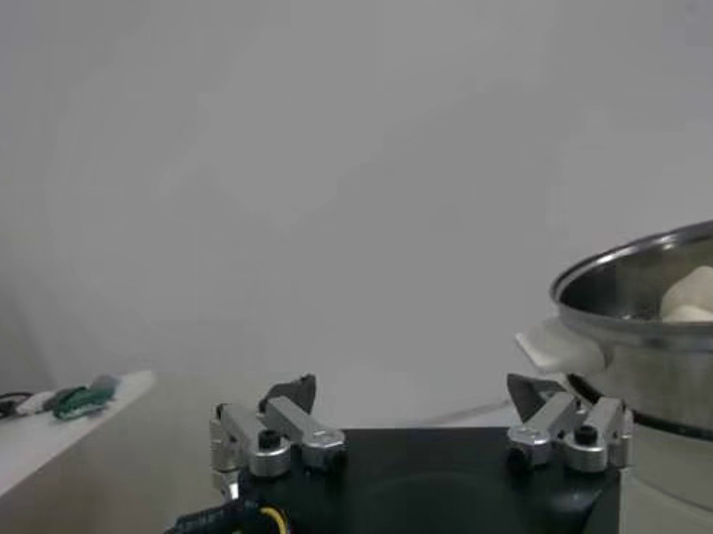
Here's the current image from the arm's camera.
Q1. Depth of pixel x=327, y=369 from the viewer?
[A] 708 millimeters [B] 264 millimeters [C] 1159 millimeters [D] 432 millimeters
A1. A

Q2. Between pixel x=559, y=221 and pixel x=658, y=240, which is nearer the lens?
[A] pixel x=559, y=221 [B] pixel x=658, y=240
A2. B

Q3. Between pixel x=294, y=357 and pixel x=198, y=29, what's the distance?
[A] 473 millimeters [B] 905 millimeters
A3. A

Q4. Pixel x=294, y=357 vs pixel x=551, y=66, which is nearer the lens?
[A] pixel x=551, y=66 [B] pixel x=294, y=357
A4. A

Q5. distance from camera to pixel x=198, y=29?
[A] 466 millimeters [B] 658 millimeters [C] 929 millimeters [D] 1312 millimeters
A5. B

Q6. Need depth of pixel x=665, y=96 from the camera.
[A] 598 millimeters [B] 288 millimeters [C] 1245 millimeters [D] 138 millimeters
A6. A

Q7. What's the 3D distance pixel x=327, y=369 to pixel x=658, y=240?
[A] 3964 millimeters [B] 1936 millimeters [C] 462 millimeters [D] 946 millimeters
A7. C

